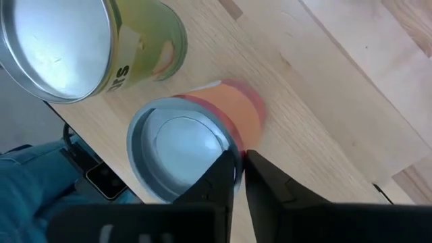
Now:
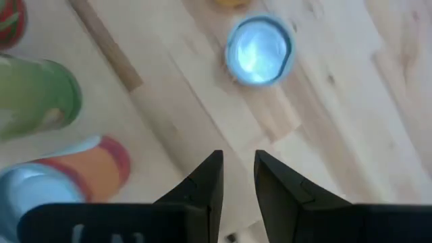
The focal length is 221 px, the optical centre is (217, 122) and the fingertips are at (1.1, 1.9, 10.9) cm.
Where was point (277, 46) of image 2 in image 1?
out of view
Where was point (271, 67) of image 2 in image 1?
out of view
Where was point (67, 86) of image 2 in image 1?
[172, 19]
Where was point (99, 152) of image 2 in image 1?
[227, 88]
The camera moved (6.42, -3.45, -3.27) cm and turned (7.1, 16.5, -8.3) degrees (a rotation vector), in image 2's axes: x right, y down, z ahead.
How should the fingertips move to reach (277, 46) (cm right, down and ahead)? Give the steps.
In image 1: out of view, so can't triangulate
Estimated depth: about 20.5 cm
Right of the camera = (x - centre x) * depth / focal length = (277 - 217) * 20.5 / 221 = 5.6 cm
Down from the camera = (y - centre y) * depth / focal length = (46 - 122) * 20.5 / 221 = -7.0 cm
Offset = (right, down, depth) - fingertips = (5.6, -7.0, 20.5) - (1.1, 1.9, 10.9) = (4.5, -8.9, 9.6) cm
If I closed now, would that point be between the fingertips? no
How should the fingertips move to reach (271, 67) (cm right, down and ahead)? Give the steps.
In image 1: out of view, so can't triangulate
Estimated depth: about 20.7 cm
Right of the camera = (x - centre x) * depth / focal length = (271 - 217) * 20.7 / 221 = 5.1 cm
Down from the camera = (y - centre y) * depth / focal length = (67 - 122) * 20.7 / 221 = -5.2 cm
Offset = (right, down, depth) - fingertips = (5.1, -5.2, 20.7) - (1.1, 1.9, 10.9) = (4.0, -7.1, 9.8) cm
If I closed now, would that point be between the fingertips? no
